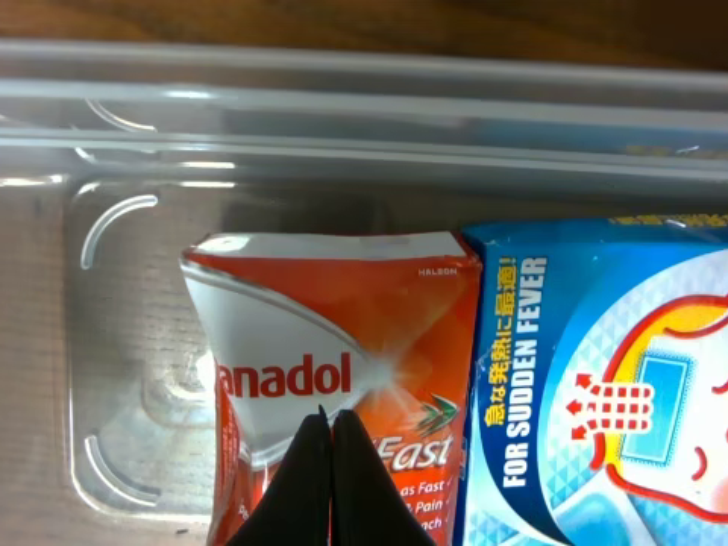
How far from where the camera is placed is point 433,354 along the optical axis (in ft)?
0.382

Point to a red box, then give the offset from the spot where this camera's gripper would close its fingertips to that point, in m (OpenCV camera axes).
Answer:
(351, 334), offset (0.004, -0.021, 0.017)

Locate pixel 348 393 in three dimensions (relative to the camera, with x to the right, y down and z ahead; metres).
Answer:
(-0.004, 0.027, 0.112)

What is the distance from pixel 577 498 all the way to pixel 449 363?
0.055 m

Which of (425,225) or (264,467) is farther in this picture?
(425,225)

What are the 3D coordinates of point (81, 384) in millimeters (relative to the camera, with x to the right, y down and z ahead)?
(-89, 35, 149)

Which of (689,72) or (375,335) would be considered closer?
(375,335)

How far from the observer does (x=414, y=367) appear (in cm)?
11.5

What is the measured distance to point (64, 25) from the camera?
134 mm

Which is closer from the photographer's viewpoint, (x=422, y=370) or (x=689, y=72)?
(x=422, y=370)

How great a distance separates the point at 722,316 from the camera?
5.09 inches

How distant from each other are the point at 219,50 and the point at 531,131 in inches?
3.70

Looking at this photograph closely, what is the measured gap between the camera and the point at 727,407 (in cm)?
13.2

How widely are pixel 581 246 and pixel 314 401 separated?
0.243 feet

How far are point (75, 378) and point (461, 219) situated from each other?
130mm

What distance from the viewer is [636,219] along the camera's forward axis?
0.130 m

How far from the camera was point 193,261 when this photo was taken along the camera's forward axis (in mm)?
109

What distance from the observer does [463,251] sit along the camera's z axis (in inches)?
4.75
